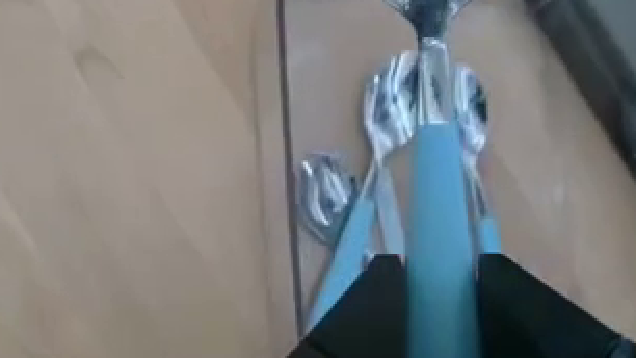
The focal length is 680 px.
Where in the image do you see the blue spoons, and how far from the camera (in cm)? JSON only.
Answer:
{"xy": [350, 246], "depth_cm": 28.2}

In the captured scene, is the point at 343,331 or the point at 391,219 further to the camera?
the point at 391,219

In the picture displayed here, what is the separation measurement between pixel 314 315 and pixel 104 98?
0.122 m

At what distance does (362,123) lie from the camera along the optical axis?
30.3 cm

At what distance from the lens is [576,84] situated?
1.094ft

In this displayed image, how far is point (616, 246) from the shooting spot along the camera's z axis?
1.051ft

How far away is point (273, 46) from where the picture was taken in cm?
30.3

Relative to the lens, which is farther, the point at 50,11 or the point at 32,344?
the point at 50,11

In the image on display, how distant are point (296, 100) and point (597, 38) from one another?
154mm

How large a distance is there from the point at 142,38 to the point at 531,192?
188mm

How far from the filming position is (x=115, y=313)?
262 mm

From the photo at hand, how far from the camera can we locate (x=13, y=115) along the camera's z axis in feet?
0.878

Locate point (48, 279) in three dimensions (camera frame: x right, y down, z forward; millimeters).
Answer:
(-99, 37, 258)

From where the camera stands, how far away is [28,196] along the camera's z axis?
26.3 cm

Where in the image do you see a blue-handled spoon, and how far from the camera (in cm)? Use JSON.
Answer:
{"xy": [429, 36], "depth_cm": 12.0}

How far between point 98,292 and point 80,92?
0.260ft

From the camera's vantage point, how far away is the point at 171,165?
280 mm

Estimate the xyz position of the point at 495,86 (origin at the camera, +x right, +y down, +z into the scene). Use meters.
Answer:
(0.086, -0.045, 0.319)

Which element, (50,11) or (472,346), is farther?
(50,11)
